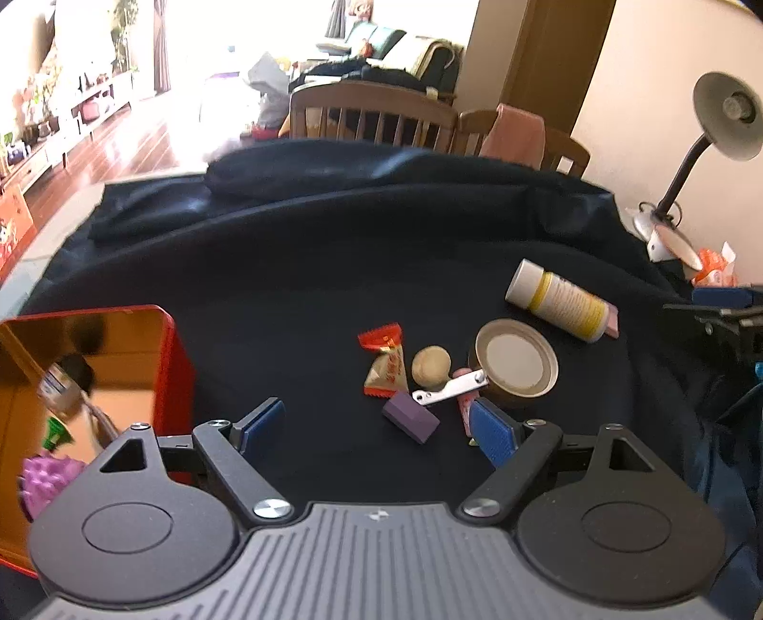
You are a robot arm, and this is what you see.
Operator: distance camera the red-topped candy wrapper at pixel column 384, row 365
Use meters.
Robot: Roughly 0.259m
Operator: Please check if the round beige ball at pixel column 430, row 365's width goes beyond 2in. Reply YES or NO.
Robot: NO
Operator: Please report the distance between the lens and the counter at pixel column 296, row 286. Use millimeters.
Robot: Roughly 312mm
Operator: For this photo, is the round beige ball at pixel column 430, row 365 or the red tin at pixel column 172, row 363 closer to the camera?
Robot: The red tin
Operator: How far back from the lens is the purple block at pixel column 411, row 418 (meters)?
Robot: Roughly 0.237m
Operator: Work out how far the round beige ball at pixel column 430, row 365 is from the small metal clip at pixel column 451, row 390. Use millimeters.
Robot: Roughly 24mm
